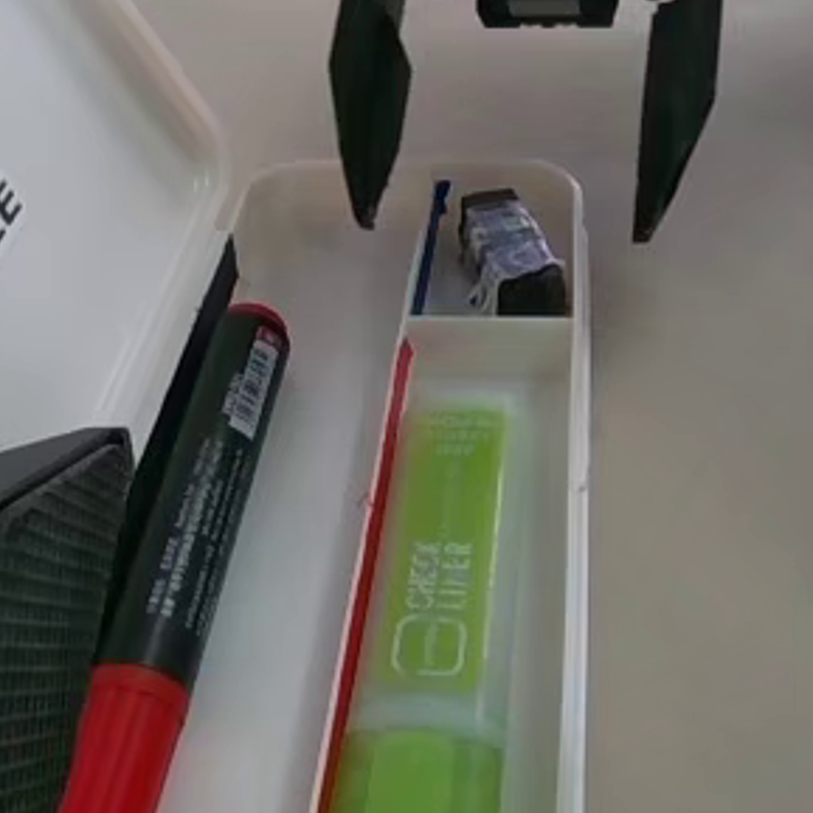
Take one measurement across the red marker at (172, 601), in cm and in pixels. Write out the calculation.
Real span ≈ 1.6 cm
Edge pixels: (126, 588), (212, 613)
Apparent span = √((212 − 126)² + (613 − 588)²) = 90 px
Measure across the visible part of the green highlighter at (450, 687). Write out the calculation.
Real span ≈ 2.3 cm
Edge pixels: (358, 680), (504, 692)
Apparent span = √((504 − 358)² + (692 − 680)²) = 146 px
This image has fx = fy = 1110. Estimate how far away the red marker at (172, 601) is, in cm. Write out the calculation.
Depth = focal length × real span ÷ apparent span = 1110 × 1.6 ÷ 90 = 19.7 cm
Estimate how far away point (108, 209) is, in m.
0.245
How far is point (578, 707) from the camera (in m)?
0.189
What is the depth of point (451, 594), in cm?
18.8
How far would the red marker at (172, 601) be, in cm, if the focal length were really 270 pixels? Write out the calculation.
Depth = focal length × real span ÷ apparent span = 270 × 1.6 ÷ 90 = 4.8 cm
